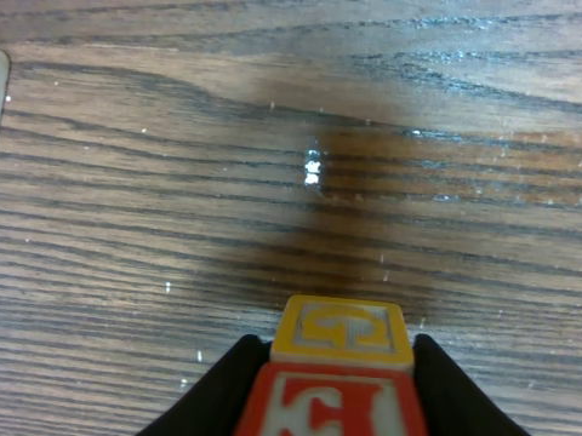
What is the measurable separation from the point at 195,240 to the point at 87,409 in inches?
2.70

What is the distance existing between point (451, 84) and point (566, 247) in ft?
0.17

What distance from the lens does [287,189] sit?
104 mm

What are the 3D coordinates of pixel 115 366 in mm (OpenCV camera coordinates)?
(-53, 45, 124)

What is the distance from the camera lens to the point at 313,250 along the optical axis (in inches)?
4.17

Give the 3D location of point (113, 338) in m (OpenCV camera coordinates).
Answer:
(-0.052, 0.036, 0.122)

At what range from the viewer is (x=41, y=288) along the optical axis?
4.81 inches

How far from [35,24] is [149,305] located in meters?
0.08

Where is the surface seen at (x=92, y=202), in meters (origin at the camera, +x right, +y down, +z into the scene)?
(-0.054, -0.004, 0.114)

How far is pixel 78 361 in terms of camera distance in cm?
12.6

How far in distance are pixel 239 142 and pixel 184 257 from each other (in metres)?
0.04

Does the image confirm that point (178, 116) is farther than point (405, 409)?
Yes

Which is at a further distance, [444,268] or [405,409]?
[444,268]

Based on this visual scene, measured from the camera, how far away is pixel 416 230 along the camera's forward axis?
100mm

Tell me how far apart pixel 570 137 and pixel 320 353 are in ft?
0.26

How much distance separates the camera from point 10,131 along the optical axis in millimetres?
113

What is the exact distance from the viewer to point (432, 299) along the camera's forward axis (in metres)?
0.10

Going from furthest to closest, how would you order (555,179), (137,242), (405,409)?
(137,242), (555,179), (405,409)

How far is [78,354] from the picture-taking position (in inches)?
4.92

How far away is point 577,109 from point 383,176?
4.9cm

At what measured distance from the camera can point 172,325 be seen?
11.8 cm

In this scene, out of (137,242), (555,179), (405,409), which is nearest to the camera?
(405,409)

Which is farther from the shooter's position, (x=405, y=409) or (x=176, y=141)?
(x=176, y=141)
